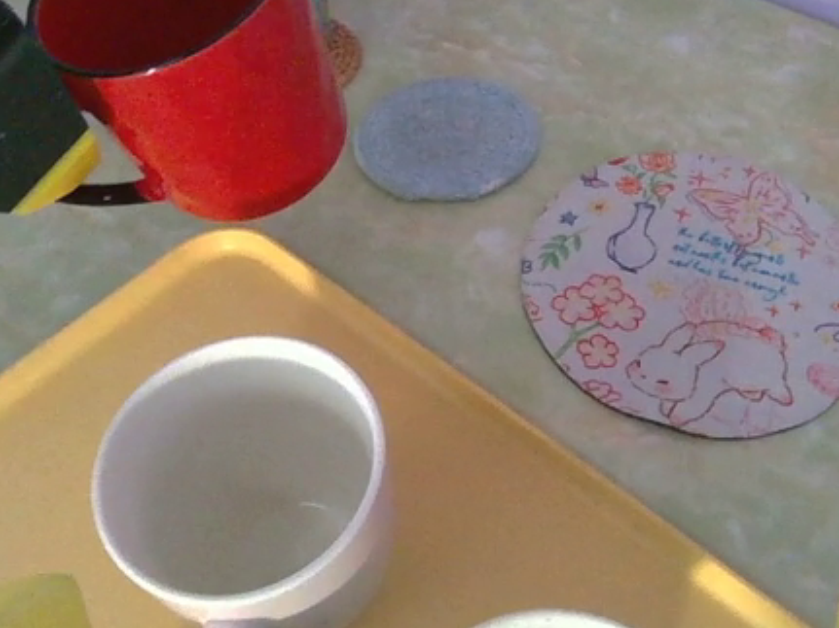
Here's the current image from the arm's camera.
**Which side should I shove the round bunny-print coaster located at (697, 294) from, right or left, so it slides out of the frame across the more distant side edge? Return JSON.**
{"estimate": "right"}

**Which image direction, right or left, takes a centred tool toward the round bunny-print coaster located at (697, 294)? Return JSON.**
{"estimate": "right"}

